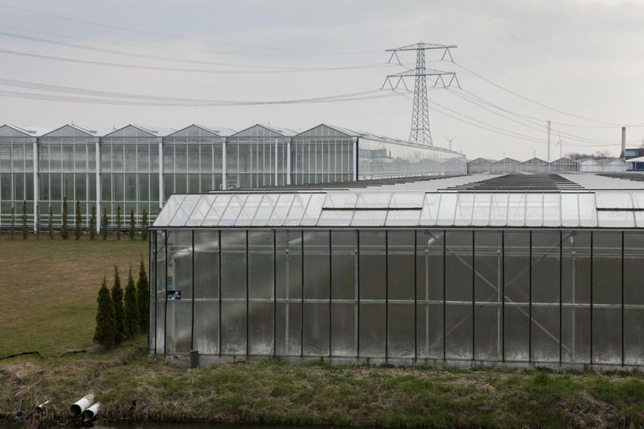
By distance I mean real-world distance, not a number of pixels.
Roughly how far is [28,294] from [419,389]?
2172 cm

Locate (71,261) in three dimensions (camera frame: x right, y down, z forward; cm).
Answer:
(-1420, 264, 5019)

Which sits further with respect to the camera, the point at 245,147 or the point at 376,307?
the point at 245,147

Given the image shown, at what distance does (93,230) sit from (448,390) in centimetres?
4506

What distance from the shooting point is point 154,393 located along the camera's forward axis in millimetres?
23000

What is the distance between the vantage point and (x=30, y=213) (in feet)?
221

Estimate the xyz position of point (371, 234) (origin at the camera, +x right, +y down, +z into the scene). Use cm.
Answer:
(144, 57, 2555)

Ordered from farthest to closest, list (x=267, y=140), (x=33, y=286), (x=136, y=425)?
1. (x=267, y=140)
2. (x=33, y=286)
3. (x=136, y=425)

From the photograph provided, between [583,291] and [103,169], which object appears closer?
[583,291]

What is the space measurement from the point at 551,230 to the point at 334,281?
20.5 feet

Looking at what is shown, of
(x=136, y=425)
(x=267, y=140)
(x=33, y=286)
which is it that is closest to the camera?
(x=136, y=425)

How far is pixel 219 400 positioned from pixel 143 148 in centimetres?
4555

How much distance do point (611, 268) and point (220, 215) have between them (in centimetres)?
1140

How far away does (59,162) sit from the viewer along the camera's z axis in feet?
220

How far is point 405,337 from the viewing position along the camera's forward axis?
2483cm

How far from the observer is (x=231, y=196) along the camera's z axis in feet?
92.7

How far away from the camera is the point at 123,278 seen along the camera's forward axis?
42.6m

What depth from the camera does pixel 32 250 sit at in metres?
55.9

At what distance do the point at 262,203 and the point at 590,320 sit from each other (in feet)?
33.8

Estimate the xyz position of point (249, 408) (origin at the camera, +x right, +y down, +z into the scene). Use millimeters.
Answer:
(-1834, 4908, 22359)

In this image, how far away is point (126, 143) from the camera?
217 feet

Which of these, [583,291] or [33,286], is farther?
[33,286]

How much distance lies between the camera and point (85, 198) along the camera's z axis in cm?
6662
